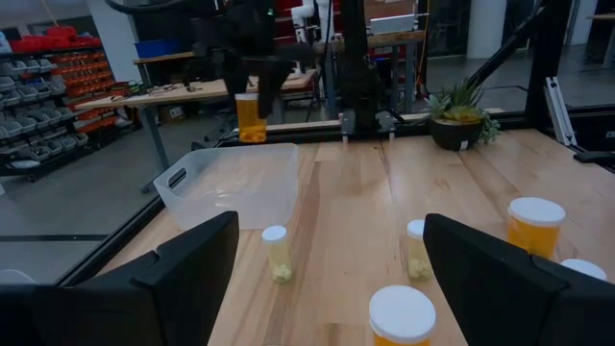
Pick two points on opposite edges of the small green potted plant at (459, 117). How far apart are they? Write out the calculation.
Actual span ≈ 11.9 cm
Endpoints: (447, 91), (472, 145)
Span in the image = sqrt((472 - 447)^2 + (145 - 91)^2) = 60 px
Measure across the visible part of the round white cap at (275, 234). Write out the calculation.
Actual span ≈ 2.6 cm
Endpoints: (261, 234), (285, 234)
Span in the image = 285 - 261 = 24 px
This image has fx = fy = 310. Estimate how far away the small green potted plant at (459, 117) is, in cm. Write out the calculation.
Depth = focal length * actual span / span in the image = 310 * 11.9 / 60 = 61.5 cm
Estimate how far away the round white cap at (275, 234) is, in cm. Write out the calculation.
Depth = focal length * actual span / span in the image = 310 * 2.6 / 24 = 33.6 cm
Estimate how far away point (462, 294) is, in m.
0.086
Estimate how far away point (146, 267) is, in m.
0.066
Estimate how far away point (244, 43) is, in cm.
38.9
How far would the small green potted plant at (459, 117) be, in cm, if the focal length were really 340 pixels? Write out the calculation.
Depth = focal length * actual span / span in the image = 340 * 11.9 / 60 = 67.4 cm
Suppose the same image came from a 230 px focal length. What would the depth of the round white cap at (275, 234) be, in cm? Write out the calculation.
Depth = focal length * actual span / span in the image = 230 * 2.6 / 24 = 24.9 cm
